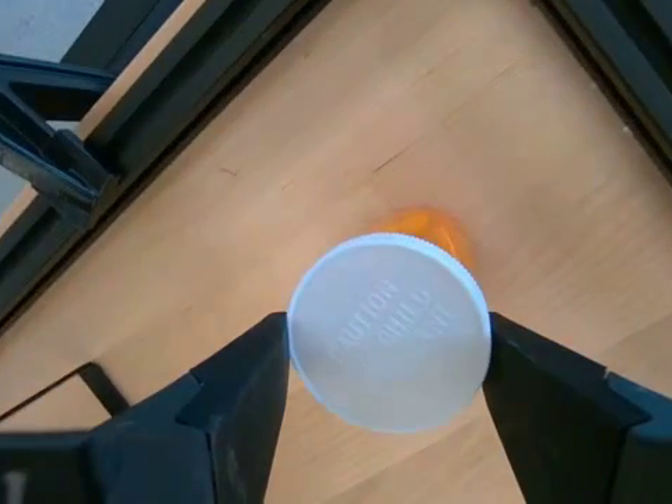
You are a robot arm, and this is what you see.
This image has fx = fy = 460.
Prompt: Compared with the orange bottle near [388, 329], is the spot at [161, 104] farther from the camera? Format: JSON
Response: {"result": true}

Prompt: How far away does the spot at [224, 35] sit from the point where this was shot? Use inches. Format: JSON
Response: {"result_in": 5.4}

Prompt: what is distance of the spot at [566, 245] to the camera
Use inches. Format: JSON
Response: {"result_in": 5.8}

